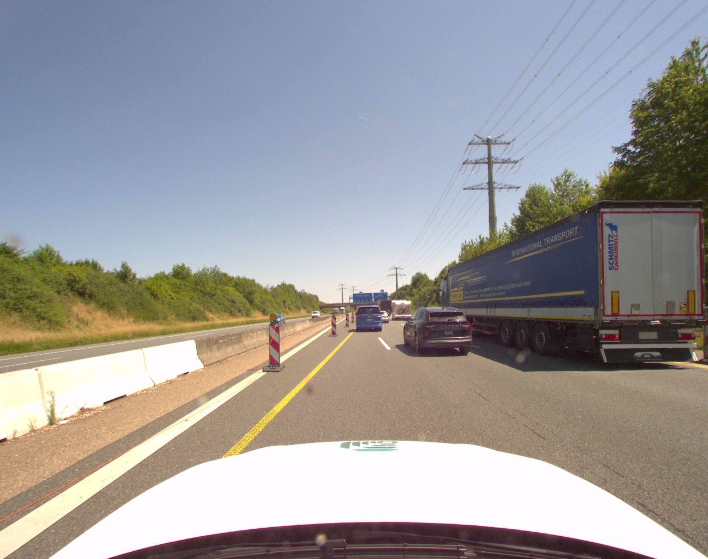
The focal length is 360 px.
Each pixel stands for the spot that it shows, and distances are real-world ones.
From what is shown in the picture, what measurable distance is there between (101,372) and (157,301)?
5127cm

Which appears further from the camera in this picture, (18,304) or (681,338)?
(18,304)

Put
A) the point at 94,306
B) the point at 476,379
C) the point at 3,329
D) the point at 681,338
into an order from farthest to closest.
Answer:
the point at 94,306 → the point at 3,329 → the point at 681,338 → the point at 476,379

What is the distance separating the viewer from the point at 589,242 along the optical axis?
346 inches

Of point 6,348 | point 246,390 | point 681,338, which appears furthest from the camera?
point 6,348

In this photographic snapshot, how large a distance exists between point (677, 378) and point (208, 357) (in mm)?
11601

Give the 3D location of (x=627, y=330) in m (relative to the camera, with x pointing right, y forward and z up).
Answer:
(6.36, 7.97, -1.18)

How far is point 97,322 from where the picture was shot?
3704cm

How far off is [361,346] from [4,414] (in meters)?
11.8

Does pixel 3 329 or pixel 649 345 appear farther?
pixel 3 329

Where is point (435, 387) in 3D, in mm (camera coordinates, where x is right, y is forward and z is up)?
(1592, 6720, -2086)

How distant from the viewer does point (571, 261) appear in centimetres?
952

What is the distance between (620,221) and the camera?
784cm

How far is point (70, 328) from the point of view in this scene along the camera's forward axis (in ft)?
104

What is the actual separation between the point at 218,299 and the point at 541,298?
6899 cm

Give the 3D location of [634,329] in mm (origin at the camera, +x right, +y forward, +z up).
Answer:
(7584, 9266, -1334)

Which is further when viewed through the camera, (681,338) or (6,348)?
(6,348)

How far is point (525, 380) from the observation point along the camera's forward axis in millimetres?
7173

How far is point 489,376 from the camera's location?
7.70 m

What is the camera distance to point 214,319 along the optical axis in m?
63.1

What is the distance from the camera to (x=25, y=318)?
2940 cm

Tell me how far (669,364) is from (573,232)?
3.90 m

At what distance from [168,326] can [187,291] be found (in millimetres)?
17649
